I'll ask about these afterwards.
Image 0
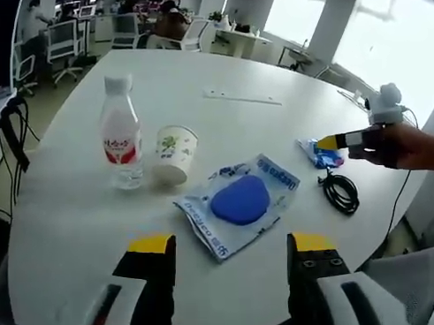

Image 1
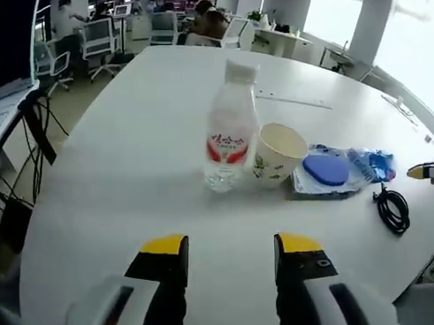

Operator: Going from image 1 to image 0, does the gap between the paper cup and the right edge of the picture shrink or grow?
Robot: grow
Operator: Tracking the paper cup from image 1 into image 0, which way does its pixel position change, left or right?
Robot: left
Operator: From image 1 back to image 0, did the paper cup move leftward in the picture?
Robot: yes
